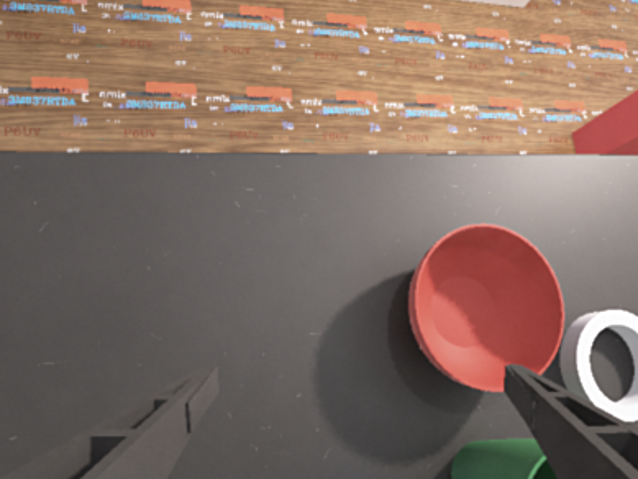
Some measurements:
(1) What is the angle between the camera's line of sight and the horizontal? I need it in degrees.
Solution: 72°
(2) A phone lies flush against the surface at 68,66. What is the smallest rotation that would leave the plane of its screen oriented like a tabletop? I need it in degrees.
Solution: 0°
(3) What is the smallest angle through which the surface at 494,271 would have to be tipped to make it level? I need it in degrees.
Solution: 36°
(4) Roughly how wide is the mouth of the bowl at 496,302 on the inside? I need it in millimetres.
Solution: 133mm
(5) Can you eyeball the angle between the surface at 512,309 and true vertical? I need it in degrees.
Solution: 55°
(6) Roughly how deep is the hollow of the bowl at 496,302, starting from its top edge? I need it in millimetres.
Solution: 50mm
